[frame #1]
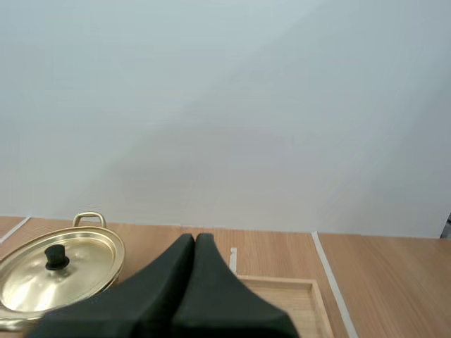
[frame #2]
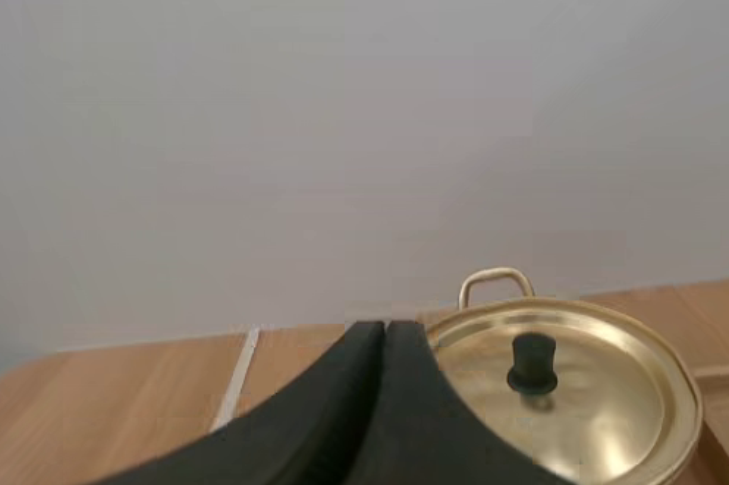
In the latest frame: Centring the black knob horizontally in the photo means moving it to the left.
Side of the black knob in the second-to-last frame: left.
